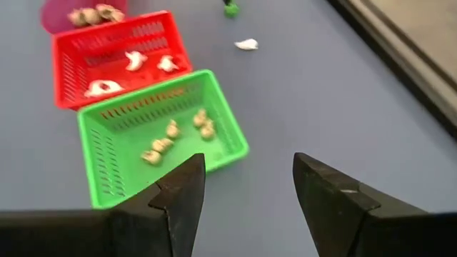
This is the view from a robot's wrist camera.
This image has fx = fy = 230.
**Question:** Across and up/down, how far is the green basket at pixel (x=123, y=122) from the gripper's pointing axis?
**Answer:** In the gripper frame, pointing the fingers straight at the green basket at pixel (x=123, y=122) calls for a shift of 13.7 centimeters to the left and 3.3 centimeters down.

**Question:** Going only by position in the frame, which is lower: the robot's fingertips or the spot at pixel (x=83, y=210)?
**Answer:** In the frame, the spot at pixel (x=83, y=210) appears lower than the robot's fingertips.

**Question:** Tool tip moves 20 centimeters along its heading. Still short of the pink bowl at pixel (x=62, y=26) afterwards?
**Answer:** Yes

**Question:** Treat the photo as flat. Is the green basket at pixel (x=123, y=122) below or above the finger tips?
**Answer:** The green basket at pixel (x=123, y=122) appears above the finger tips in the photo.

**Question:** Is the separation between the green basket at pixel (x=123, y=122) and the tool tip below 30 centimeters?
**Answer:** Yes

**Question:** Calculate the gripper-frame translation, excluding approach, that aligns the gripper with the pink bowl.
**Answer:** Translate 26.1 centimeters to the left and 8.1 centimeters up.

